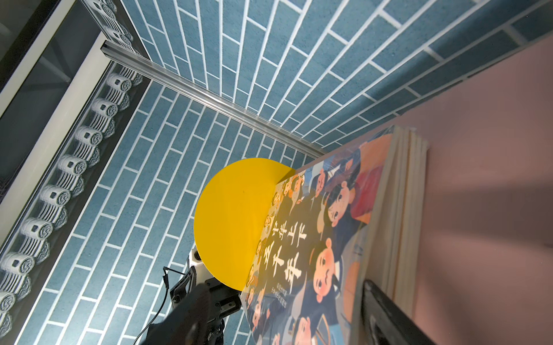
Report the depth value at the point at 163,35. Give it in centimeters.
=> It's 43.5 cm away.
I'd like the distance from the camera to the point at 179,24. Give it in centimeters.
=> I'd say 38.8 cm.
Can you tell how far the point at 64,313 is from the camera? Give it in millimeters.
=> Around 471 mm.
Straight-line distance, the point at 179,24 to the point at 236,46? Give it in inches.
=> My estimate is 4.7 in.
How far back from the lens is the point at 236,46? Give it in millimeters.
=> The camera is 390 mm from the point at 236,46.
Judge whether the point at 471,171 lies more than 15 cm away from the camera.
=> No
